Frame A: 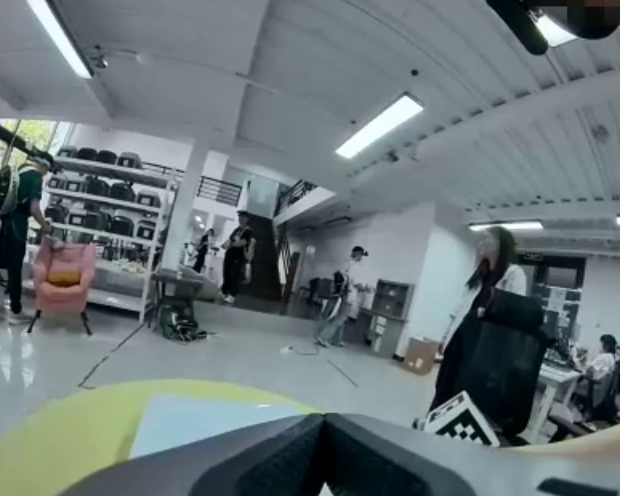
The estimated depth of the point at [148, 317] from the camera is 9.0ft.
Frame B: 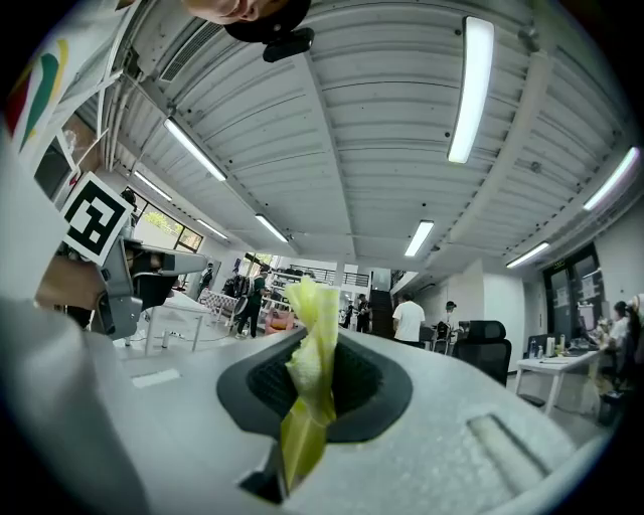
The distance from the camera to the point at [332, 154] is 5.0ft.
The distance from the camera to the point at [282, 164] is 6.5ft.
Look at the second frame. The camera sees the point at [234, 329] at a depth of 11.1ft.
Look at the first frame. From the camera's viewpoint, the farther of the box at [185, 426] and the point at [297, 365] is the point at [297, 365].
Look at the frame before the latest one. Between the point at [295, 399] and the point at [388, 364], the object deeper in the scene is the point at [388, 364].
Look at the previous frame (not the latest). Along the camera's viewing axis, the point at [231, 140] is 11.0ft out.
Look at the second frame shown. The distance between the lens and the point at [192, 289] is 14.7ft.
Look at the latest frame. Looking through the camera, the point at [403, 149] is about 4.5ft away.
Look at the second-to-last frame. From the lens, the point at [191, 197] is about 10.9ft away.
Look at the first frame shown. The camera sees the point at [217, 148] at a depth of 11.6ft.
